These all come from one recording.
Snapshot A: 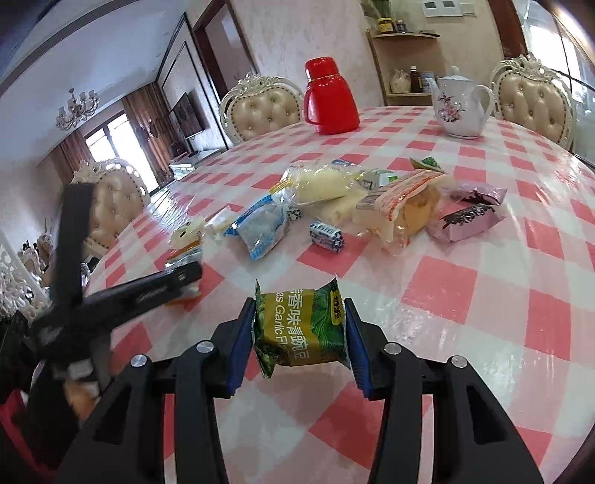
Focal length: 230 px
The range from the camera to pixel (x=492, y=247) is 0.16 m.
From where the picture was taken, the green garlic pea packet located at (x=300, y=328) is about 0.10 m away.
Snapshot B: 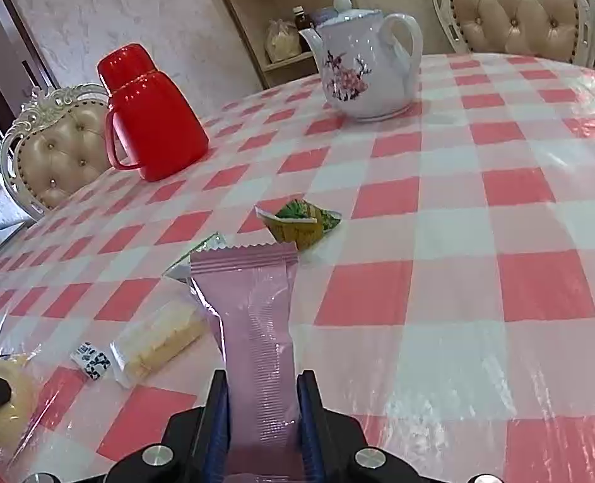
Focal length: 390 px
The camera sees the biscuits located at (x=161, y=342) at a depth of 0.24 m.
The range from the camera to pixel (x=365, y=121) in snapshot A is 0.63 m.
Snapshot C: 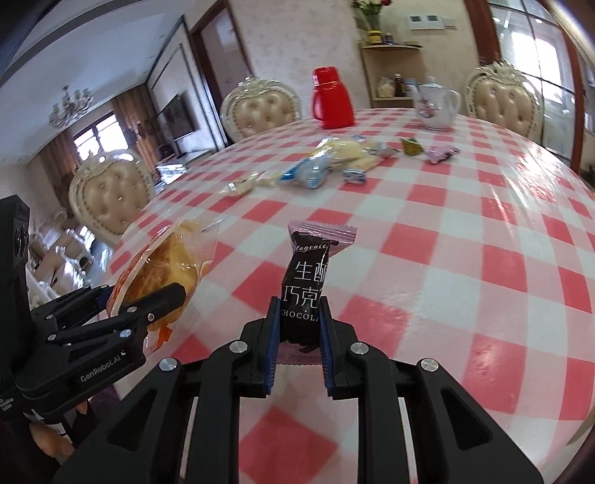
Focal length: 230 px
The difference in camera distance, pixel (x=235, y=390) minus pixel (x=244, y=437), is -0.05 m.
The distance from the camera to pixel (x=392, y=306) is 0.17 m.
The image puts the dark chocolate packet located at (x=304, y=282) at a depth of 0.11 m.
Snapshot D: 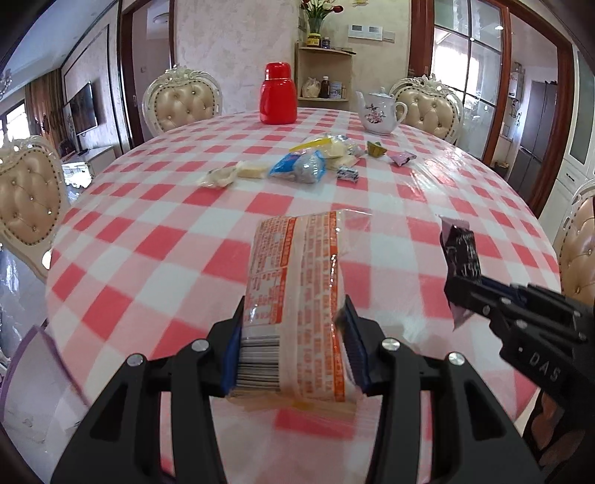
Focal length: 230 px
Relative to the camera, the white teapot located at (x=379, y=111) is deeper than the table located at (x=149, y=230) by 0.35 m.
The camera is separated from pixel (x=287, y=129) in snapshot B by 0.58 m.
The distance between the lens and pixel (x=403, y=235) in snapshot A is 0.18 m.
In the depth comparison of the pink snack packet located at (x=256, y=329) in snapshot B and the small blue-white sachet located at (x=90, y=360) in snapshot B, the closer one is the pink snack packet.
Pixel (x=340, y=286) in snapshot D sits 0.09 m from the camera.
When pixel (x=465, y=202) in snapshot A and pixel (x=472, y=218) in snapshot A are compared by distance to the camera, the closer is pixel (x=472, y=218) in snapshot A.
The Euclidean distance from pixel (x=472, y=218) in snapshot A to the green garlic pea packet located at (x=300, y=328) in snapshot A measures 0.19 m.
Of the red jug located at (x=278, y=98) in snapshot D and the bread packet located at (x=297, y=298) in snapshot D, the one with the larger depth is the red jug.
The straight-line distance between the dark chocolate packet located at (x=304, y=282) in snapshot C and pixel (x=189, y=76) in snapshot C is 3.39 m.
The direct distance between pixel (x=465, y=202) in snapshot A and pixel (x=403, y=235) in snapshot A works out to 0.13 m.
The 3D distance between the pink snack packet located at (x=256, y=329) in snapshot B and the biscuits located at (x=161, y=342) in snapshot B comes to 0.15 m.
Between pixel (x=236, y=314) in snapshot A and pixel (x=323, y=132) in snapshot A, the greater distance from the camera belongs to pixel (x=323, y=132) in snapshot A.
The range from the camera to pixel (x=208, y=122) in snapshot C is 2.55 m.
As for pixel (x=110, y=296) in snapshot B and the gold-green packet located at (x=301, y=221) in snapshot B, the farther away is pixel (x=110, y=296) in snapshot B.
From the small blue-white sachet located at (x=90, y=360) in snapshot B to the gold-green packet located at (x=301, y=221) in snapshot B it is 0.19 m.
